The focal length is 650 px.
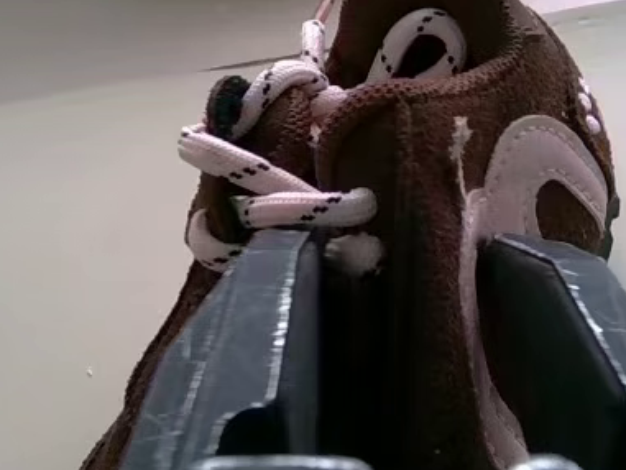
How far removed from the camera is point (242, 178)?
0.315 ft

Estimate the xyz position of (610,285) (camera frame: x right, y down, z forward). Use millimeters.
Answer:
(34, 6, 71)

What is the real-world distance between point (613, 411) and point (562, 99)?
0.202 feet

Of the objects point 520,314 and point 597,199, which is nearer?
point 520,314

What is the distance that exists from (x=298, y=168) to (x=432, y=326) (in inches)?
1.25

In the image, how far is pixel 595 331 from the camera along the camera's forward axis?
6.4 cm

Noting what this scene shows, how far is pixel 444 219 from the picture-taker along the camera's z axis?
0.09 meters

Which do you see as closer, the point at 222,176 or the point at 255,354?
the point at 255,354

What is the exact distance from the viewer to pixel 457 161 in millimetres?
88

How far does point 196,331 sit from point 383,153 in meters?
0.04

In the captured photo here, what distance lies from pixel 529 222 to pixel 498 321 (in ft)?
0.07

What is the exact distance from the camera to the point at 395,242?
3.40 inches

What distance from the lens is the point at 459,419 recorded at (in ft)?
0.27

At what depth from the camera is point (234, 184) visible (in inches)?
3.84

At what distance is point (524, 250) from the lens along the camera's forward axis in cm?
8.2

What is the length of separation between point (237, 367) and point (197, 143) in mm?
45

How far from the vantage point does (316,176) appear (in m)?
0.10

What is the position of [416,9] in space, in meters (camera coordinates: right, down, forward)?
(0.017, -0.037, 0.106)

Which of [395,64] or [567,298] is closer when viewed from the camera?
[567,298]

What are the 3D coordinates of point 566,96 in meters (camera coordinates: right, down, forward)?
(0.042, -0.023, 0.106)

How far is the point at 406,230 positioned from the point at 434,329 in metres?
0.01
